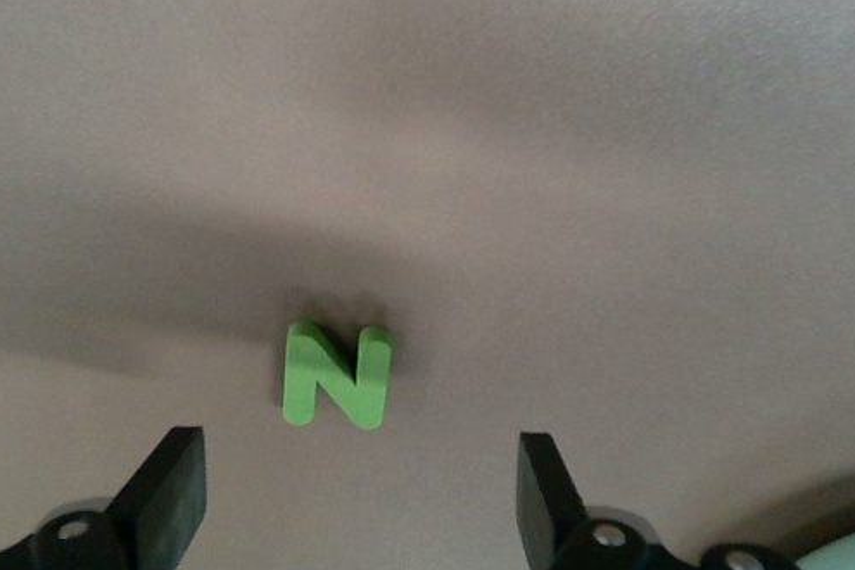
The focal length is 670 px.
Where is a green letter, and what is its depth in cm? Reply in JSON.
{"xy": [315, 361], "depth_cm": 19.0}
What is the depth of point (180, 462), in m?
0.138
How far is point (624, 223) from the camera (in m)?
0.185
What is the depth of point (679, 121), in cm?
17.4
